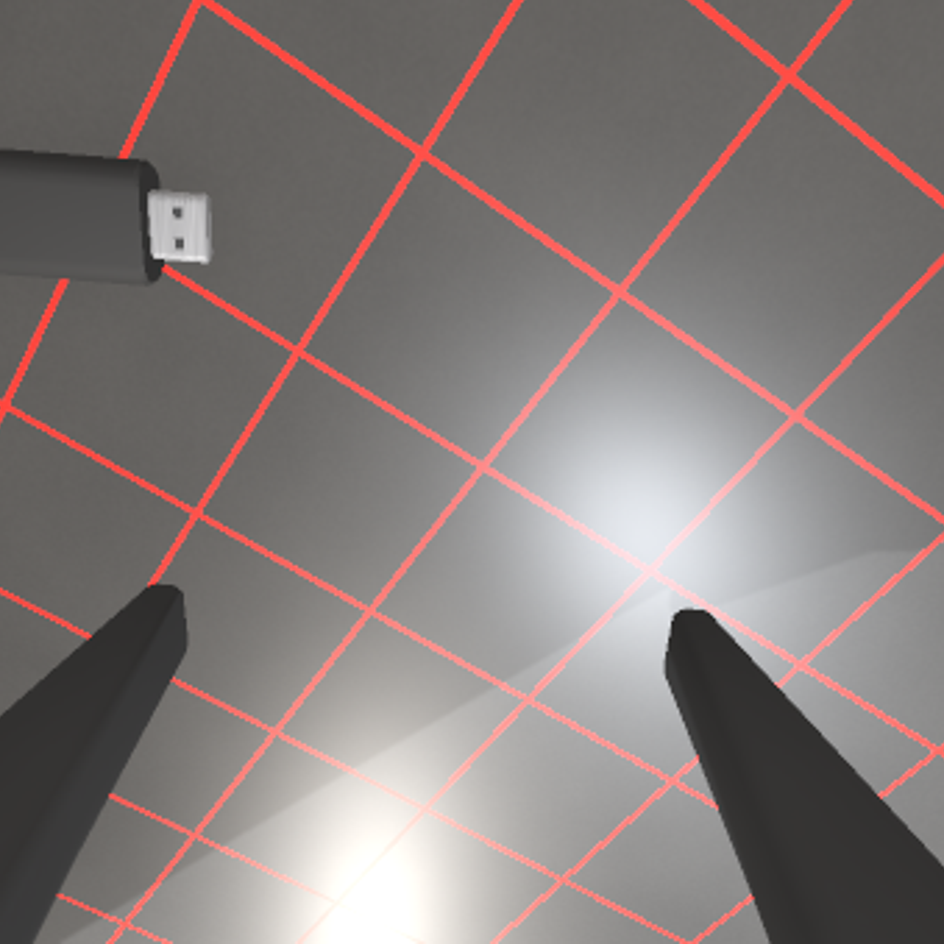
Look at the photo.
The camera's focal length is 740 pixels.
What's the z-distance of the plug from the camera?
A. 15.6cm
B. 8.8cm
B
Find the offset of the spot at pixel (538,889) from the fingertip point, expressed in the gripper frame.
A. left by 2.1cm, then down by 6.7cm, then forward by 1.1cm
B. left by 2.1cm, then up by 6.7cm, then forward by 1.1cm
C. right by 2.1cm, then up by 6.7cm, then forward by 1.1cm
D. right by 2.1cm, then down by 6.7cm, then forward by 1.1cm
D
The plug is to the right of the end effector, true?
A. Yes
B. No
B
